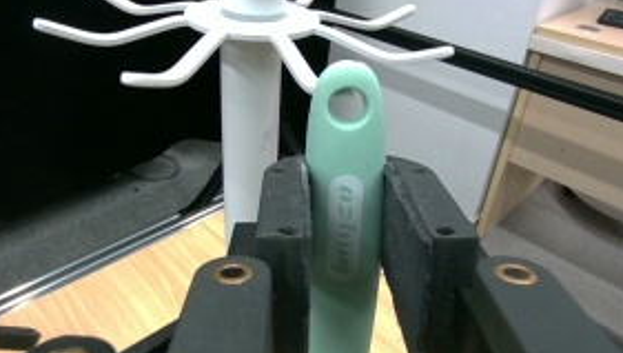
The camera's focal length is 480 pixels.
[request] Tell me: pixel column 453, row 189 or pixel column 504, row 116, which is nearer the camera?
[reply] Pixel column 504, row 116.
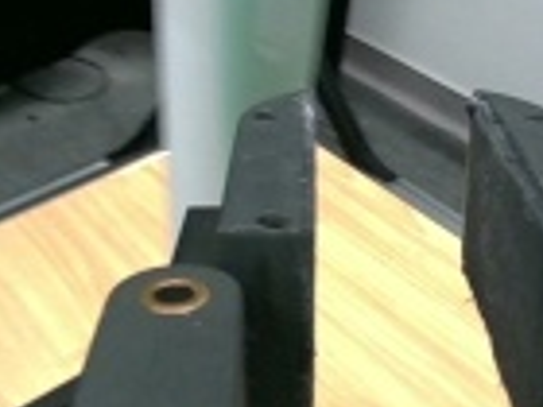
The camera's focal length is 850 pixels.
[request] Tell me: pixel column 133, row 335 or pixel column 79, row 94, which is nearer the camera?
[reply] Pixel column 133, row 335.
